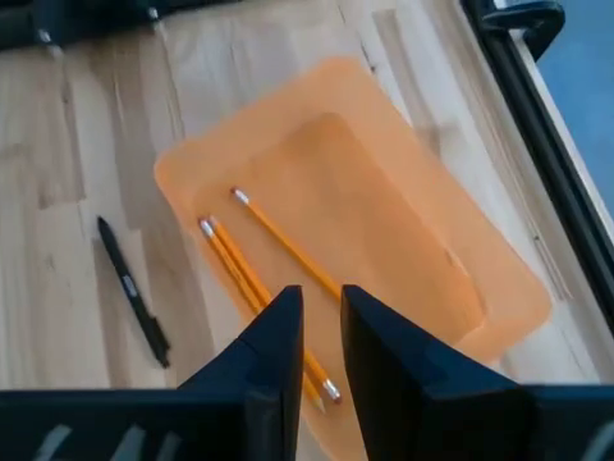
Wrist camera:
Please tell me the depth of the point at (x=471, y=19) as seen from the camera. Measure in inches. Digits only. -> 16.3
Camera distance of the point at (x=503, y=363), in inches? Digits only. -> 13.1
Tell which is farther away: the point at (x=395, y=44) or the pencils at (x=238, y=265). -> point at (x=395, y=44)
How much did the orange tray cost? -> I can't tell the tray's price from the photo.
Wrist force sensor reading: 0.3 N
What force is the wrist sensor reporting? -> The wrist sensor is reporting a force of 0.3 N.
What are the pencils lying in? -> The pencils are lying in an orange tray.
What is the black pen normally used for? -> It is normally used for writing or drawing with ink.
